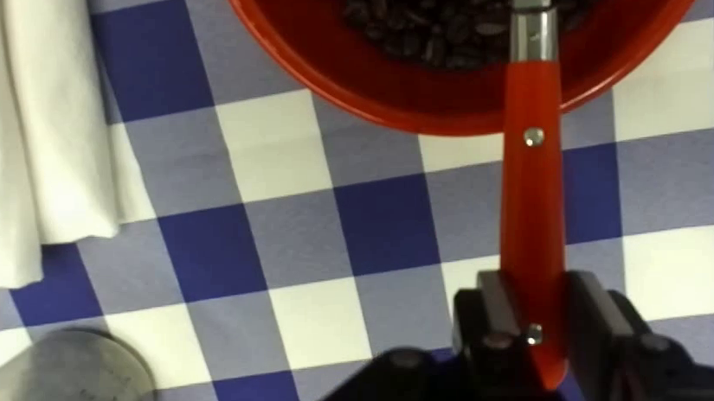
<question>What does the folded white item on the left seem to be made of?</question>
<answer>Fabric</answer>
<question>What's the as-the-crow-flies distance from the spot at 545,200 to the spot at 478,121 in inches?</question>
<answer>2</answer>
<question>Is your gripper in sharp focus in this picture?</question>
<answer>No, it's blurry.</answer>
<question>What is the direct line distance between the point at 532,200 and the spot at 153,181 in inches?</question>
<answer>7</answer>
<question>Is the spot at 56,191 farther from the camera than the spot at 653,389, or is it the other way around?</question>
<answer>spot at 56,191</answer>
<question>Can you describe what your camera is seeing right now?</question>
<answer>I'm looking down at a table with a blue and white checked cloth, and my dark gripper is at the bottom, around a red handle. The handle reaches up over a red bowl holding dark pieces that look like beans. There's folded white fabric on the left and part of a round, greyish object in the bottom left corner.</answer>
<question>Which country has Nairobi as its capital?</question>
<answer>Kenya</answer>
<question>Estimate the distance from the camera to the point at 532,200. Use inches.</question>
<answer>6</answer>
